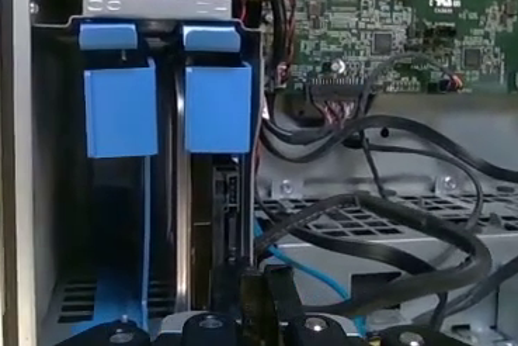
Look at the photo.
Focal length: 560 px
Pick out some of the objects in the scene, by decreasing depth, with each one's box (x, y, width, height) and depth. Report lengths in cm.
1. black cable: [357, 52, 103, 65], 31.3 cm
2. black cable: [263, 101, 70, 45], 30.9 cm
3. black cable: [260, 128, 90, 37], 30.3 cm

